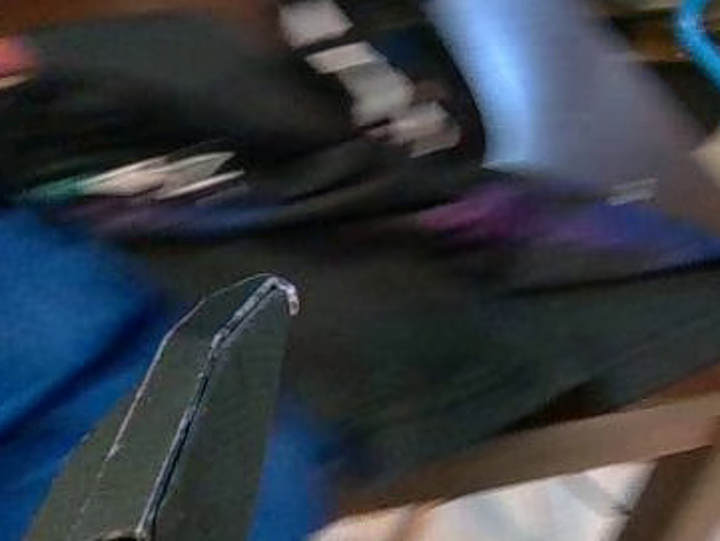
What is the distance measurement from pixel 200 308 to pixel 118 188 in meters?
0.265

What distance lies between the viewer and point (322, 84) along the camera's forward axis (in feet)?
1.348

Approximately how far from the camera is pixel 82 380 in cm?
30.4

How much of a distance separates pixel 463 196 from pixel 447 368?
98 mm

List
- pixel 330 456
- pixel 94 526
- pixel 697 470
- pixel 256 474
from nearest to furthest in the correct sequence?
pixel 94 526 < pixel 256 474 < pixel 330 456 < pixel 697 470

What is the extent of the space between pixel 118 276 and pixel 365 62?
0.177 m

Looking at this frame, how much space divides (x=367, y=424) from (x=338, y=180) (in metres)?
0.116

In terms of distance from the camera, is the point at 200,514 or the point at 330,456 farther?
the point at 330,456

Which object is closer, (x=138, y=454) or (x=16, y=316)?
(x=138, y=454)

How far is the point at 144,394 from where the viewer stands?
3.39 inches

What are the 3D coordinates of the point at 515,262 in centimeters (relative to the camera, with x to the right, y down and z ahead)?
(6.9, -0.4, 36.2)

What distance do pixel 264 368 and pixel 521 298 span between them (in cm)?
25.9

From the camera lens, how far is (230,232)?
34.5 cm

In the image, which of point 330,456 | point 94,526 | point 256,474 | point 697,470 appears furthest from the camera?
point 697,470

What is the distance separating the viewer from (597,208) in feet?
1.317

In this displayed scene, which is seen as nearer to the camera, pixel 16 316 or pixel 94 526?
pixel 94 526

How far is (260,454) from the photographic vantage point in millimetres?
103

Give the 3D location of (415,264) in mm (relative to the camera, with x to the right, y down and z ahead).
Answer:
(24, -3, 349)

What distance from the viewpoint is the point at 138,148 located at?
0.362 meters

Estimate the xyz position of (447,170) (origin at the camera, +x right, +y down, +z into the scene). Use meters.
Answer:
(0.041, -0.047, 0.383)

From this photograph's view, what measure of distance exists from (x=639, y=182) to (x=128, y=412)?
400 millimetres

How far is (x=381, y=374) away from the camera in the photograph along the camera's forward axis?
0.304 m

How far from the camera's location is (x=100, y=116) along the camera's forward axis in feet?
1.154
